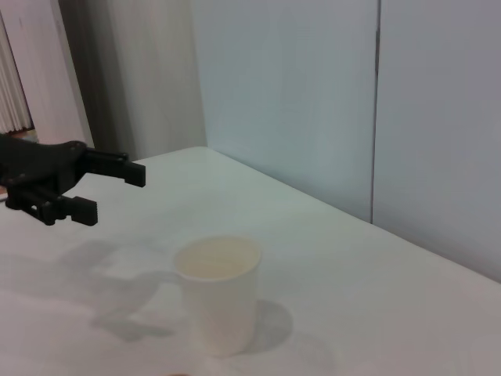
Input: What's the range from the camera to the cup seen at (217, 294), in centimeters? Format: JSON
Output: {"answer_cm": 36.8}
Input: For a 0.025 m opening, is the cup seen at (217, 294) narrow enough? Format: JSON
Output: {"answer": false}
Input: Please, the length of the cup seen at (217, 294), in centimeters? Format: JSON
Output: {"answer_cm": 9.9}
